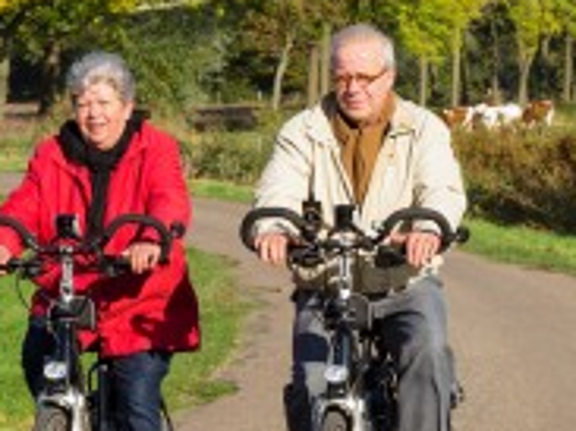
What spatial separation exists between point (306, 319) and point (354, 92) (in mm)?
795

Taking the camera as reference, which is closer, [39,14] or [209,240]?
[209,240]

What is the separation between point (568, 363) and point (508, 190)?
1993 centimetres

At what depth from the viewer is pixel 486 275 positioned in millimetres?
22490

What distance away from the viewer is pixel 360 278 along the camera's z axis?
6836mm

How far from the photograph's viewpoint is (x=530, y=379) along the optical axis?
1378cm

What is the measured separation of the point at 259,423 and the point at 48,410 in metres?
5.29

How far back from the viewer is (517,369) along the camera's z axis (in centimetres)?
1432

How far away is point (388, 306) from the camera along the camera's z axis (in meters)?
7.02

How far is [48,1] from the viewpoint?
47.6 metres

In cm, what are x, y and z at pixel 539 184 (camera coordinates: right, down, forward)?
(410, -52, 3306)

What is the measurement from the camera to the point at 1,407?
13.3 metres

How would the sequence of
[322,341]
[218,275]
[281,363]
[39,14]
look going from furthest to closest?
[39,14] > [218,275] > [281,363] > [322,341]

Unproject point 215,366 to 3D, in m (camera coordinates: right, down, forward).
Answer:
(-0.52, 1.10, 14.89)

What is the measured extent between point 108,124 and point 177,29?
50.5 m

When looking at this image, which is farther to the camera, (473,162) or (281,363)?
(473,162)

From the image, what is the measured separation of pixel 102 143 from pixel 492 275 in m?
15.4

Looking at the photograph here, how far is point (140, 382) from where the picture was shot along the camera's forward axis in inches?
291

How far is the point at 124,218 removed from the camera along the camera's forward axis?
6961mm

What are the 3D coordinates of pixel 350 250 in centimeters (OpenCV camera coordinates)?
(21, 11, 672)

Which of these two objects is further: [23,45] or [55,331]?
[23,45]

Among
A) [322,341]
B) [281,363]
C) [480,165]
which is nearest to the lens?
[322,341]

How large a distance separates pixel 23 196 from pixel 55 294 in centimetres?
41
